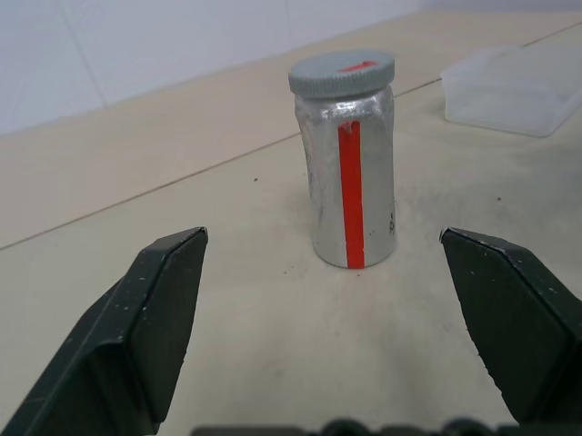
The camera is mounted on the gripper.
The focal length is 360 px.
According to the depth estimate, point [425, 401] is 14 cm from the camera.
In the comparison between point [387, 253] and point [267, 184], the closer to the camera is point [387, 253].
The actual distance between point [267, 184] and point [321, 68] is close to 15 cm.
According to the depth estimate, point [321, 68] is 16 cm from the camera.
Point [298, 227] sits 24 cm from the camera.
